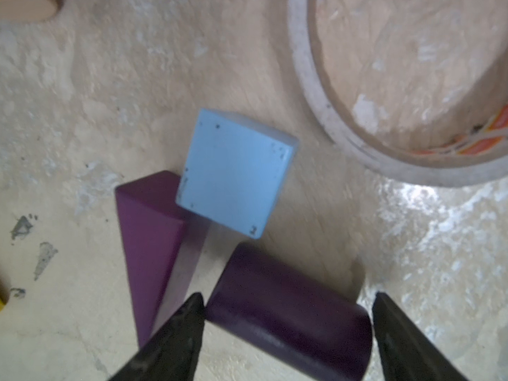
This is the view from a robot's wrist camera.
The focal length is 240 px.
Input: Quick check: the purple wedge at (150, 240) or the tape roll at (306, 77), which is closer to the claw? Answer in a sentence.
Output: Considering the purple wedge at (150, 240) and the tape roll at (306, 77), the one nearest the gripper tips turns out to be the purple wedge.
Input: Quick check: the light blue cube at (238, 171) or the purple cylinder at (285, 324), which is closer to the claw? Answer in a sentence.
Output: Considering the light blue cube at (238, 171) and the purple cylinder at (285, 324), the one nearest the gripper tips turns out to be the purple cylinder.
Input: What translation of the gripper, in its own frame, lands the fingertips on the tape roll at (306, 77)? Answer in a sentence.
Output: Using the gripper's own axes, the move from the fingertips to the tape roll at (306, 77) is 0.4 cm right, 8.1 cm up and 1.2 cm forward.
